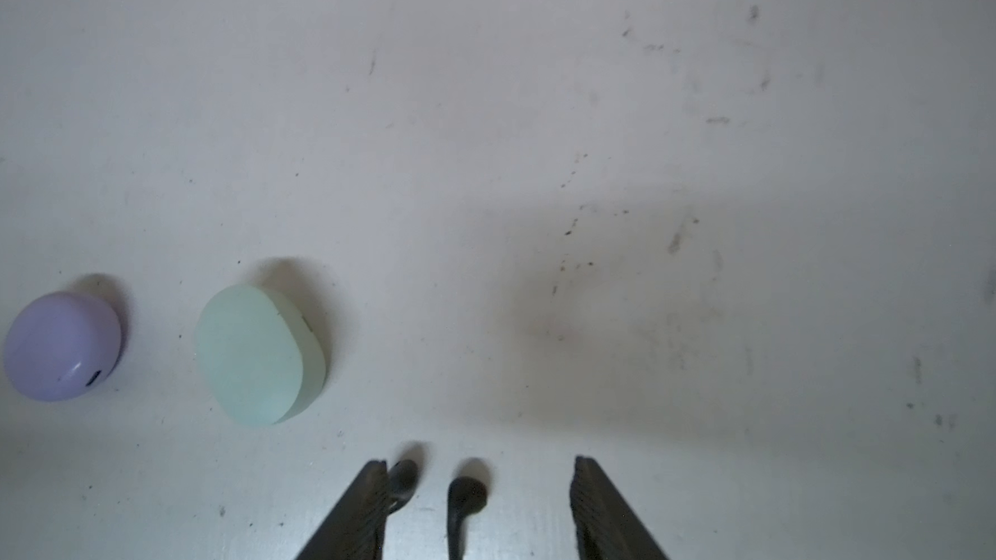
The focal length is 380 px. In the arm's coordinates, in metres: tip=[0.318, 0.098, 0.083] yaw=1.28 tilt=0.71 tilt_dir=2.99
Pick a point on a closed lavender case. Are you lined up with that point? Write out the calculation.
Closed lavender case: at (63, 345)
Going straight down, the gripper lands at: (495, 431)
Gap right in the picture ≈ -0.199 m
Gap up in the picture ≈ 0.037 m
Picture right, in the arm's axes = (cos(yaw), sin(yaw)) = (cos(1.28), sin(1.28)) = (0.287, 0.958)
Picture up, in the arm's axes = (-sin(yaw), cos(yaw)) = (-0.958, 0.287)
Move = gap right × picture right + gap up × picture up = -0.199 × (0.287, 0.958) + 0.037 × (-0.958, 0.287) = (-0.093, -0.180) m
Target = tip + move = (0.318, 0.098) + (-0.093, -0.180) = (0.225, -0.082) m
Distance to move = √((-0.093)² + (-0.180)²) = 0.203 m
Lined up (within 0.02 m)? 0.203 ≥ 0.02, so no
